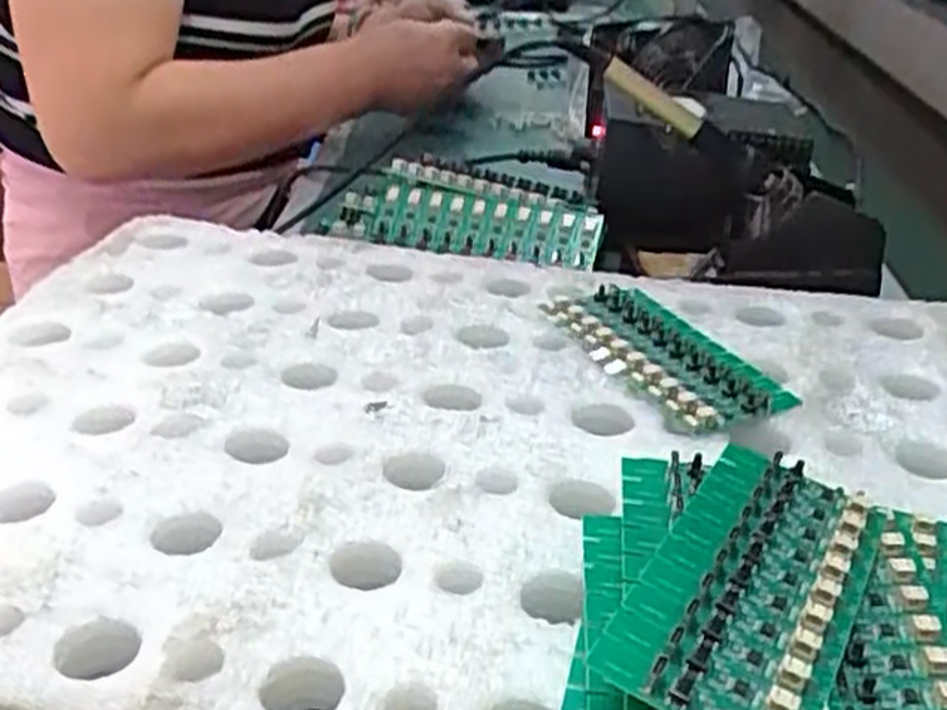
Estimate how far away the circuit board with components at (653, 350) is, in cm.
48.9
